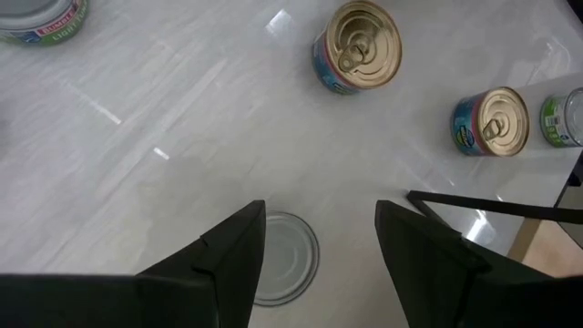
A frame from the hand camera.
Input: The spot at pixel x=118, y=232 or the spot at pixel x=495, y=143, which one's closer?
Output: spot at pixel x=118, y=232
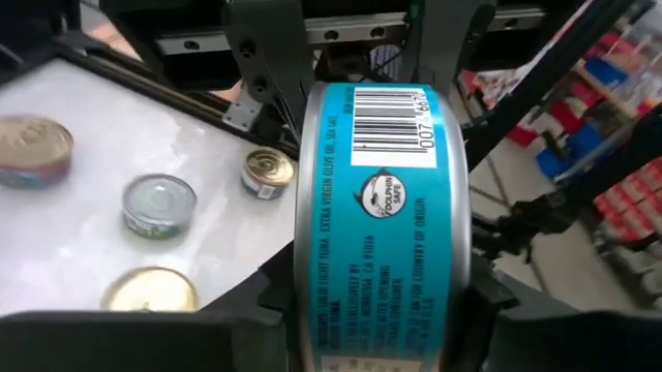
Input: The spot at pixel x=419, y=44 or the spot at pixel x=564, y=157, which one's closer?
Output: spot at pixel x=419, y=44
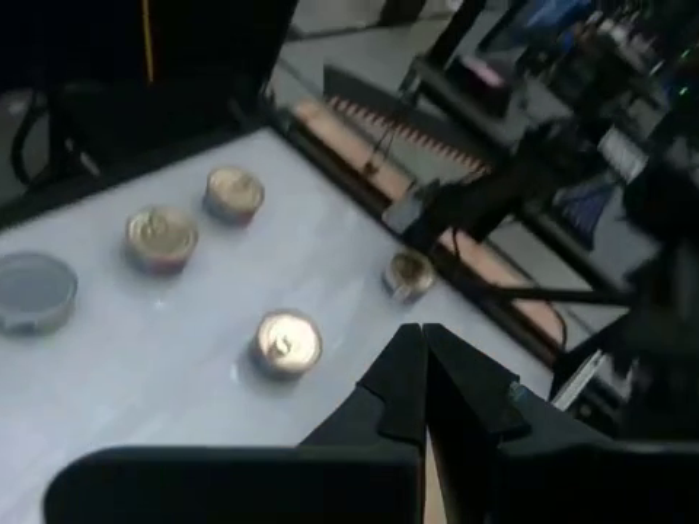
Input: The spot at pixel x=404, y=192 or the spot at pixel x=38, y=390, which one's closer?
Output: spot at pixel x=38, y=390
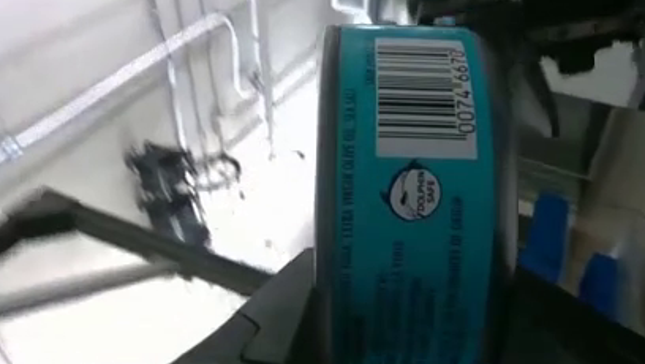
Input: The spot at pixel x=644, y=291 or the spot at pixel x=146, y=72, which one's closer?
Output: spot at pixel x=146, y=72
